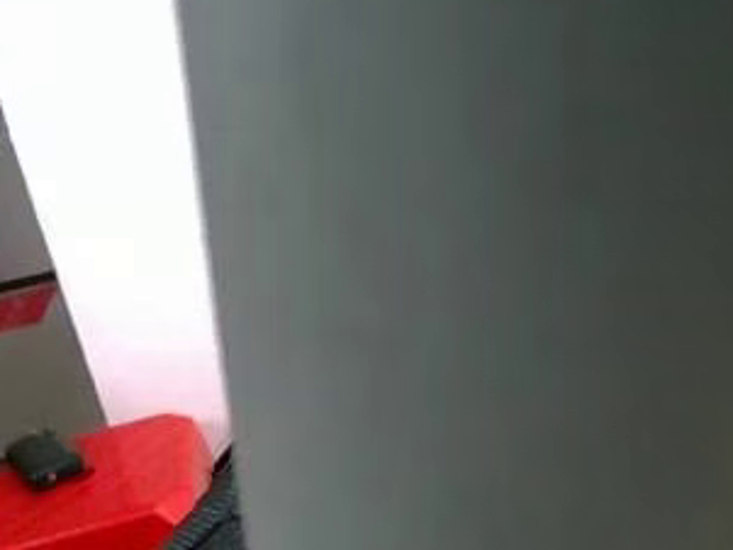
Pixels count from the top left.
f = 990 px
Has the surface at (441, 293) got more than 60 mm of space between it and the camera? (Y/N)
N
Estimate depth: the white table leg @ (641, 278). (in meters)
That's 0.044 m.
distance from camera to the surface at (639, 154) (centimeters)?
Estimated at 4.2 cm.
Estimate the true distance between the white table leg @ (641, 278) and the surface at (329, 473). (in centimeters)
Estimated: 2.1 cm.
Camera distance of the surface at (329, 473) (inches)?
Roughly 2.2 in from the viewpoint.
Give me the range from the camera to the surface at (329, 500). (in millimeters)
Close to 55 mm.
